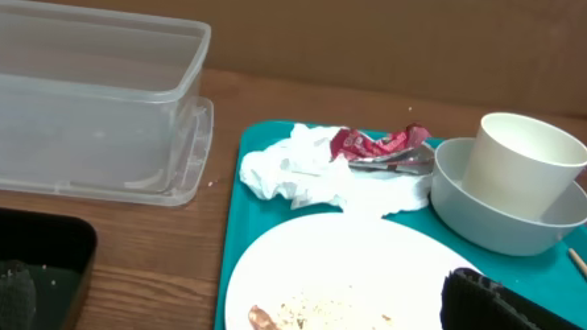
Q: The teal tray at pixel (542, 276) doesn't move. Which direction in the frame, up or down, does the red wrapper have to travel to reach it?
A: Down.
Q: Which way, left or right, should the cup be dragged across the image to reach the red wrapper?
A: Left.
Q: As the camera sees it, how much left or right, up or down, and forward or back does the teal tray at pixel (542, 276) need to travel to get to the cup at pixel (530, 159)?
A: Left by 0.029 m, up by 0.092 m, back by 0.028 m.
